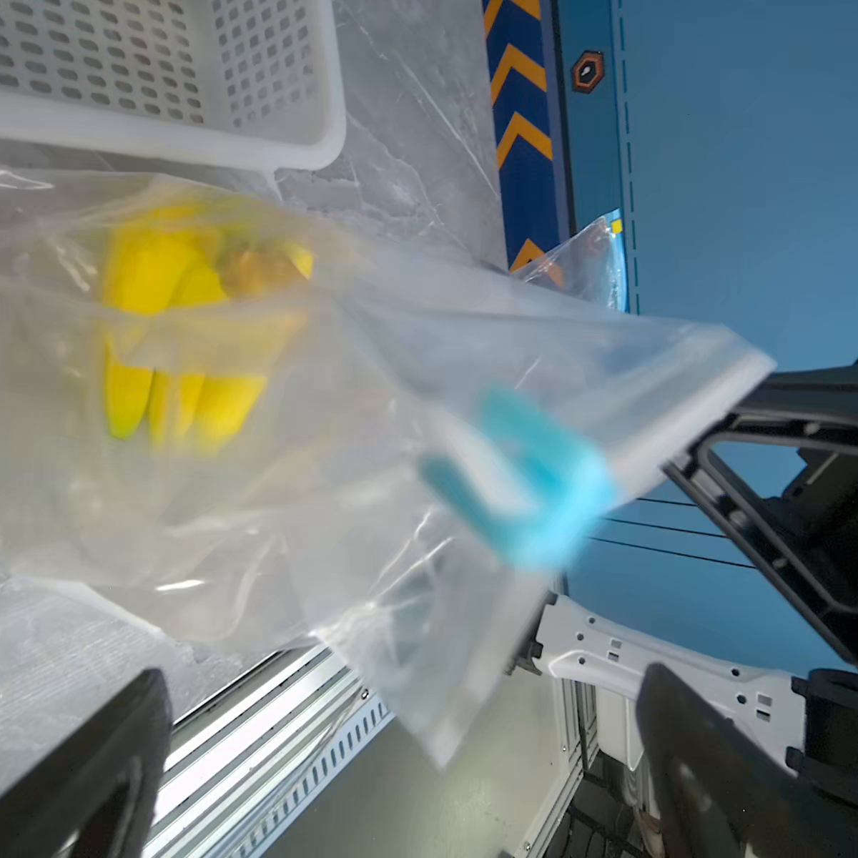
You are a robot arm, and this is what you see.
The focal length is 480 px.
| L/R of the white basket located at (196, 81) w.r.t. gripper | Left |
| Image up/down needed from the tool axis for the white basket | Up |
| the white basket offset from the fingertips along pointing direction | 35.1 centimeters |
